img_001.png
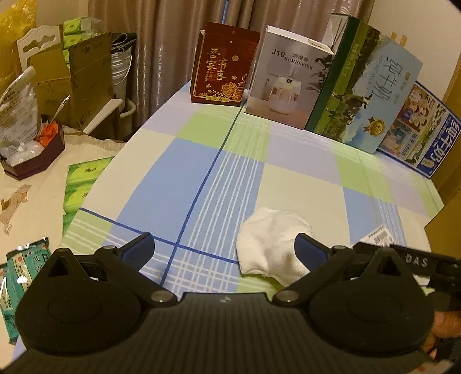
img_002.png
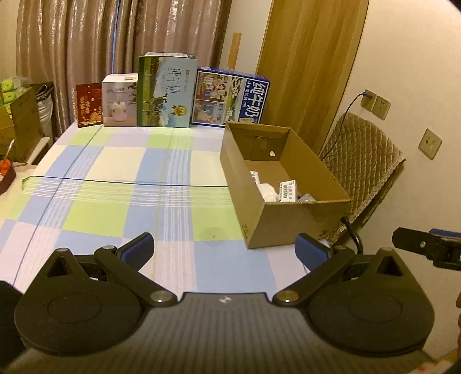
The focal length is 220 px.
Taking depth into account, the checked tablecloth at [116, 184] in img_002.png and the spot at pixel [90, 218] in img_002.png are 126 mm apart.
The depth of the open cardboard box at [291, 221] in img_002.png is 391 mm.
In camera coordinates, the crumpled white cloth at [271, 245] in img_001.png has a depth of 188 mm.
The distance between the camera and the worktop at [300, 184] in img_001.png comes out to 315 mm.
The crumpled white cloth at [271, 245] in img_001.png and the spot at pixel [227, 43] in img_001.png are 349 mm apart.
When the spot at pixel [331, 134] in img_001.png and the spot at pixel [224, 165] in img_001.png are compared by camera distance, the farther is the spot at pixel [331, 134] in img_001.png.
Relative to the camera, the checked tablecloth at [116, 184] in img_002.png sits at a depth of 504 mm.
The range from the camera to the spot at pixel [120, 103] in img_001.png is 1034 mm.
